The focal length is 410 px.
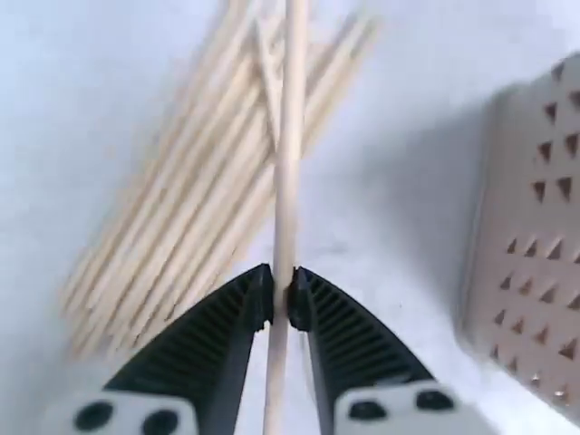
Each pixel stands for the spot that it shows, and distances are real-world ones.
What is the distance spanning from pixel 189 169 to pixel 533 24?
0.196 metres

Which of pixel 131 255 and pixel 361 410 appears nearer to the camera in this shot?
pixel 361 410

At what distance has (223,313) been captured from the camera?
0.361 ft

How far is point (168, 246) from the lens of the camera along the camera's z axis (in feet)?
0.734

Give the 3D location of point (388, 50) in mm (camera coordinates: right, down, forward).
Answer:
(55, -85, 218)

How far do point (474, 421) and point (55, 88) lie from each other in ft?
0.795

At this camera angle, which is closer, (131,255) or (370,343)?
(370,343)

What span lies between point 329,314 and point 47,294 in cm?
18.1

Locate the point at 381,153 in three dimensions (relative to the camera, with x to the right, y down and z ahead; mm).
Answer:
(52, -31, 223)

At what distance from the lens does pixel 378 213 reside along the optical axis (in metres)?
0.224

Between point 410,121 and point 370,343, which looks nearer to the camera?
point 370,343

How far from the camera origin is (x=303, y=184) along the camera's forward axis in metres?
0.225

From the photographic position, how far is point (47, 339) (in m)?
0.222

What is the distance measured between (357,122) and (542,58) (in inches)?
3.98

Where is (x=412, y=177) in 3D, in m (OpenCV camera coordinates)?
(0.069, -0.019, 0.223)

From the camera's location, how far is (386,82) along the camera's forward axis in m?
0.220

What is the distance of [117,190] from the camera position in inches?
8.84

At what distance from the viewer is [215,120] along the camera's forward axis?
22.2 cm

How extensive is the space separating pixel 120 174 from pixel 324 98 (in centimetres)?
11.8

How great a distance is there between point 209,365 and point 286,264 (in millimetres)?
49

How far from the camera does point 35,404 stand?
0.734ft
